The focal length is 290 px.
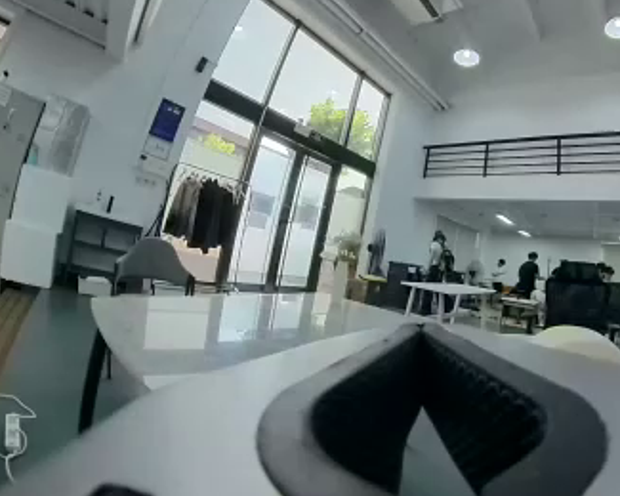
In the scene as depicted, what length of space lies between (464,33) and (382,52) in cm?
196.3

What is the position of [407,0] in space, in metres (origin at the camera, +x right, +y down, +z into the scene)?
(1.273, -3.941, 3.409)

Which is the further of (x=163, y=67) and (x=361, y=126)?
(x=361, y=126)

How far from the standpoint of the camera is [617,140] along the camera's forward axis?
277.4 centimetres

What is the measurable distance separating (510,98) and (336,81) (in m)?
3.63

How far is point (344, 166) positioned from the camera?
17.021 ft

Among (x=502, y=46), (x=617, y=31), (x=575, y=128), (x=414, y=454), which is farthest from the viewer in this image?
(x=502, y=46)

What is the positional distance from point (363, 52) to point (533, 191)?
4096 millimetres

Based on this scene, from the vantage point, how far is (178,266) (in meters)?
2.06

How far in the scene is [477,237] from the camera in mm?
7158

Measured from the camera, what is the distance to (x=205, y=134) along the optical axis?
3.79 m

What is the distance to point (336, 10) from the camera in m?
3.79

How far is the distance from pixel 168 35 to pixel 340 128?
10.198 feet

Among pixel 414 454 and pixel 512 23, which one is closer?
pixel 414 454

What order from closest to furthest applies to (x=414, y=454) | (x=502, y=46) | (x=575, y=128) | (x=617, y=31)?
1. (x=414, y=454)
2. (x=617, y=31)
3. (x=575, y=128)
4. (x=502, y=46)

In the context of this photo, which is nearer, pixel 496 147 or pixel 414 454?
pixel 414 454

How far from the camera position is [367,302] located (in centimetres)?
473.2

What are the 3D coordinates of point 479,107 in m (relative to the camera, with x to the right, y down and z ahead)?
(3.480, -2.966, 4.904)

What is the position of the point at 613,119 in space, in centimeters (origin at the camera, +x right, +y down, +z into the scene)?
(509.7, -207.3, 280.4)

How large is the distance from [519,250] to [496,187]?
3.38 meters

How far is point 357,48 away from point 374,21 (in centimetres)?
68.4

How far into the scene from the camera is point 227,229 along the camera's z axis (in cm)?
363.0

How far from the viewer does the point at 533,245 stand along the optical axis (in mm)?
6319
